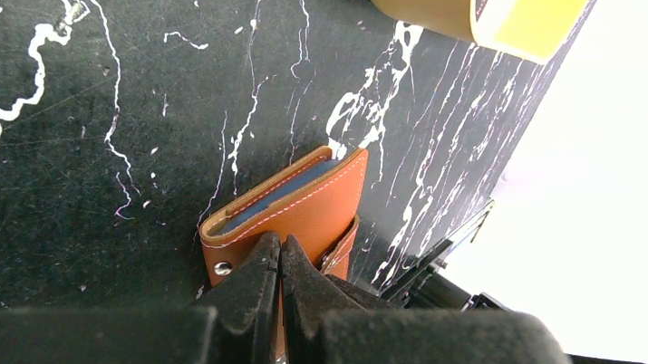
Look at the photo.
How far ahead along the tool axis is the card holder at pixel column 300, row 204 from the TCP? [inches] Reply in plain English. Only counting the approach direction, the card holder at pixel column 300, row 204 is forward of the fingertip plane by 0.3 inches.
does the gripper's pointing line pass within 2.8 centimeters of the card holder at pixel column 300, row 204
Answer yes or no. yes
